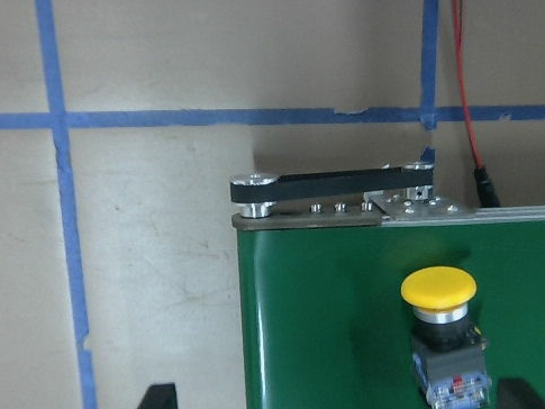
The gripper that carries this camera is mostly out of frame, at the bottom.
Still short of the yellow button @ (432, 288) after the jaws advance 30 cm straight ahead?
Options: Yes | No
No
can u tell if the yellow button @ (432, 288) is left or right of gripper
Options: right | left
right
